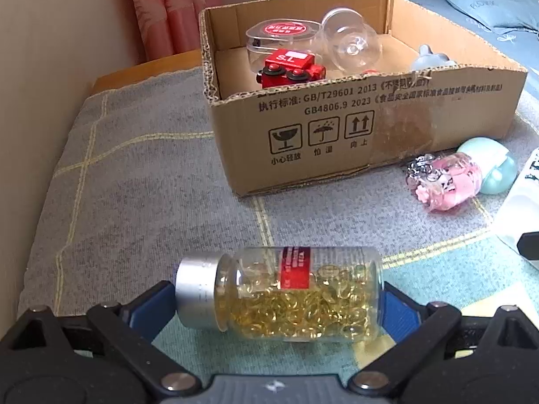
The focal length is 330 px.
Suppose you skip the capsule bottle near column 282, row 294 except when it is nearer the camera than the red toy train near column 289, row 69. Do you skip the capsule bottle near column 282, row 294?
no
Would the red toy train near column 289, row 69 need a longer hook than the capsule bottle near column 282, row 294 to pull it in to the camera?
yes
